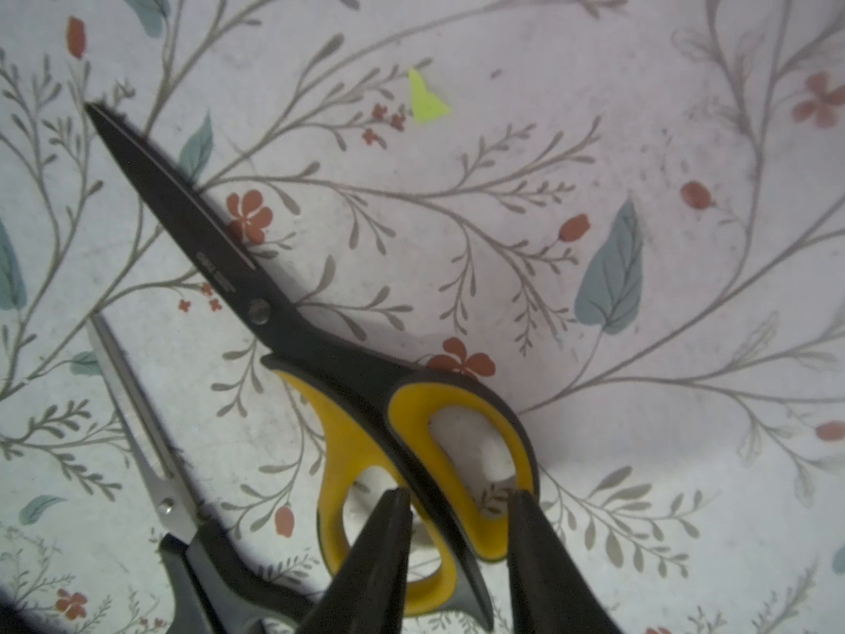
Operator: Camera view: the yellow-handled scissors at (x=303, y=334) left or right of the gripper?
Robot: left
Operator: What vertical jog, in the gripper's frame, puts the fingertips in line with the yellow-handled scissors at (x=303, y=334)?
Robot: up by 0.035 metres
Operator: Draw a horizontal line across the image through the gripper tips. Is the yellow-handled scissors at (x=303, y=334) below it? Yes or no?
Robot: no
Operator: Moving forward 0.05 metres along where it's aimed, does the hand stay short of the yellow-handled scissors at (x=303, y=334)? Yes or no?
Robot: no
